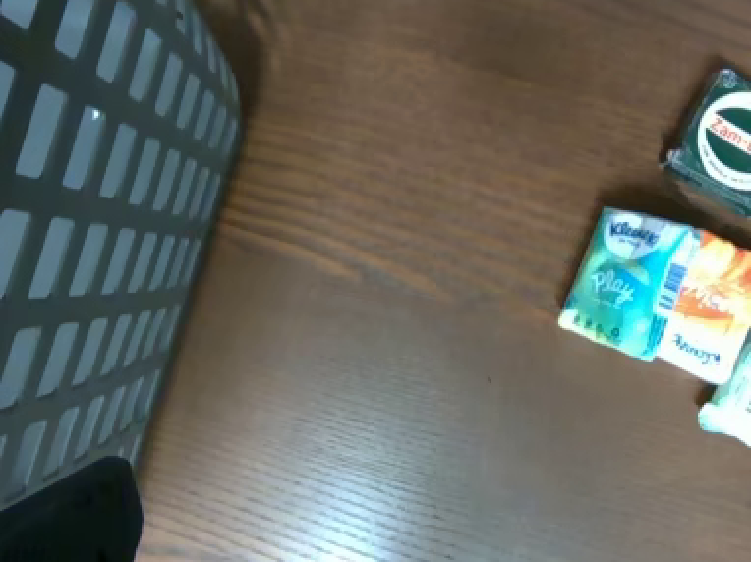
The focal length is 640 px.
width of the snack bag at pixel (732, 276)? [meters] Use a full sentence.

The snack bag at pixel (732, 276) measures 0.041 m across.

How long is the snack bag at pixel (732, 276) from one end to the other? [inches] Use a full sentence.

The real-world length of the snack bag at pixel (732, 276) comes to approximately 2.9 in.

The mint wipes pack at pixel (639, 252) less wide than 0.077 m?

yes

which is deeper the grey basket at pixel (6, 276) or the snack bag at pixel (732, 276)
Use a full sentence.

In this photo, of the grey basket at pixel (6, 276) and the snack bag at pixel (732, 276), the more distant one is the snack bag.

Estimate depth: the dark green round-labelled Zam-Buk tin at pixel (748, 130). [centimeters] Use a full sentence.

The depth of the dark green round-labelled Zam-Buk tin at pixel (748, 130) is 35.9 cm.

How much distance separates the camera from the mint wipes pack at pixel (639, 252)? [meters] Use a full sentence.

The camera is separated from the mint wipes pack at pixel (639, 252) by 0.342 m.

